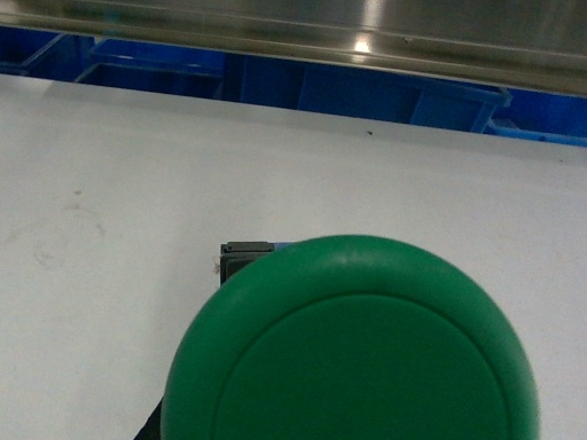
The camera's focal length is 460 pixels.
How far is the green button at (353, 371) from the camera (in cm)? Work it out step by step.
Actual size ≈ 5.7 cm
Endpoints: (170, 371), (532, 371)
Size in pixels = 532 − 170 = 362 px
Depth = focal length × actual size / size in pixels = 460 × 5.7 / 362 = 7.2 cm
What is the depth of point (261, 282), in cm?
6.9
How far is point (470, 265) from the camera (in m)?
0.392
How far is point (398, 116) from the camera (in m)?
0.787
